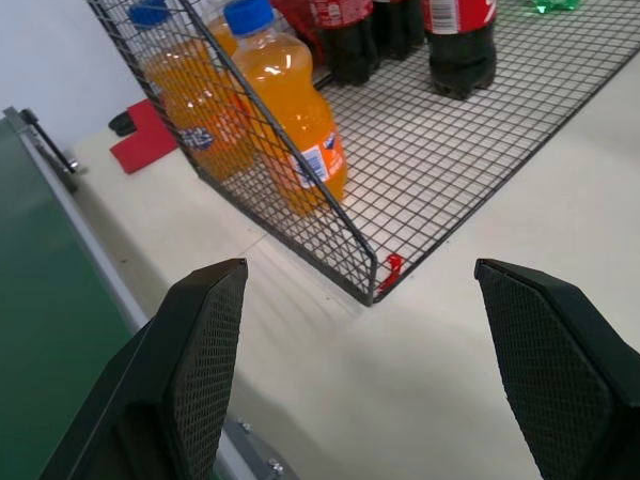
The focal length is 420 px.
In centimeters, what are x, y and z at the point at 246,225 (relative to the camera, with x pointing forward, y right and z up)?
(36.4, -6.3, 1.3)

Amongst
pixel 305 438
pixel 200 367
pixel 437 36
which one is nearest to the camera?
pixel 200 367

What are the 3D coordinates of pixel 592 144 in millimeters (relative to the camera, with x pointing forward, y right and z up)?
(310, 203, 71)

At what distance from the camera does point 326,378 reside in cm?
24.9

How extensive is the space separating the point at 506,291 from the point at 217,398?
0.206ft

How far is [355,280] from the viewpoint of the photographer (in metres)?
0.291

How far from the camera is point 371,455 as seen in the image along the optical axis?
213mm

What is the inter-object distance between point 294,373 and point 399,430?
7.1 cm

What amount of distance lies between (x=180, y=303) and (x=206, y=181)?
0.360 meters

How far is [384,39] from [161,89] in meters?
0.238

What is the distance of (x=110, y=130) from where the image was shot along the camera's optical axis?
56.5 centimetres

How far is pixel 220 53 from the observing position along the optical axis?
193mm

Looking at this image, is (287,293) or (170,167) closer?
(287,293)

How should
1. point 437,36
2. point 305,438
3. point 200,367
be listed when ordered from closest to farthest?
point 200,367 → point 305,438 → point 437,36

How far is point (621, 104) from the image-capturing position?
0.329 metres

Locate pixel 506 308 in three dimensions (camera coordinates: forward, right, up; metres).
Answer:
(0.090, 0.040, -0.015)

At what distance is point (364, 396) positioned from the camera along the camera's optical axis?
23.5 centimetres

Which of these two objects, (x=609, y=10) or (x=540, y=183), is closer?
(x=540, y=183)

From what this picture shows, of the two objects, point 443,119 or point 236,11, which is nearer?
point 236,11

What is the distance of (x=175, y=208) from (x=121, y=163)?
0.433 feet

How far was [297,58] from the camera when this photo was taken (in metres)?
0.269

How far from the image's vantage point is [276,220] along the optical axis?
1.162 ft

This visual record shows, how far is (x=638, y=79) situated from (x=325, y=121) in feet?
0.877
